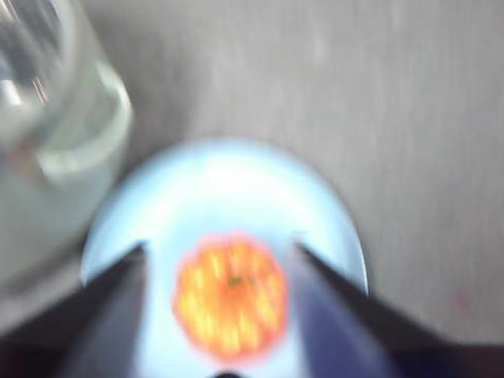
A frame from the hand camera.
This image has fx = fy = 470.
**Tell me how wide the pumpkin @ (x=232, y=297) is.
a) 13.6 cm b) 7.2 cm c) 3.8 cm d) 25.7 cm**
b) 7.2 cm

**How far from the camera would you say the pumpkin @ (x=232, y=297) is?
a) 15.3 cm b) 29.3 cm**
b) 29.3 cm

